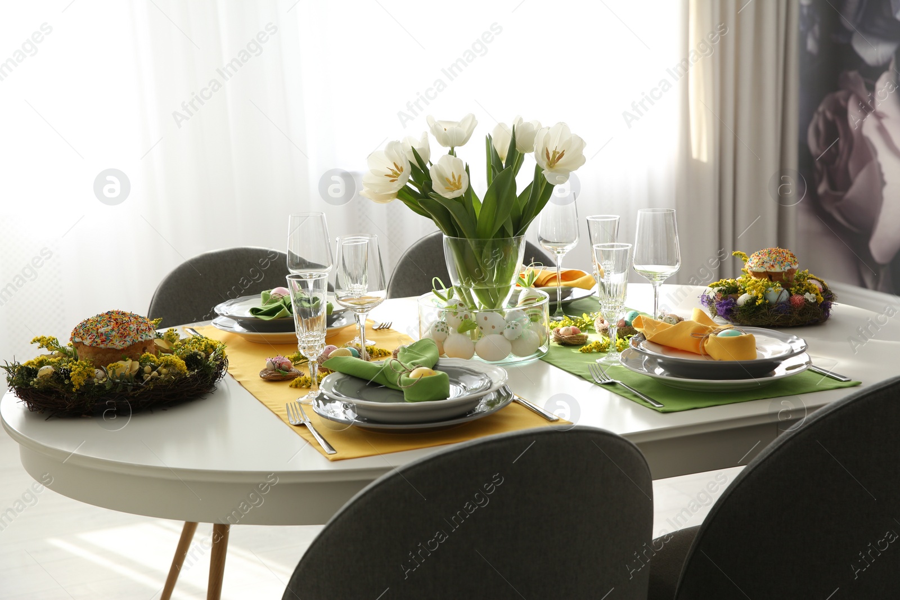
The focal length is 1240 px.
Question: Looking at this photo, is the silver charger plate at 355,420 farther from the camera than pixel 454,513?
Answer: Yes

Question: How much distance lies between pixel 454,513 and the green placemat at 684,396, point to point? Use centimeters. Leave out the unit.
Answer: 59.7

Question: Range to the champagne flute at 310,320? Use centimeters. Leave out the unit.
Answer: 183.3

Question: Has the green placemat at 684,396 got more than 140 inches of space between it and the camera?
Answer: No

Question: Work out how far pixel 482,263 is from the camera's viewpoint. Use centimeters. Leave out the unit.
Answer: 203.1

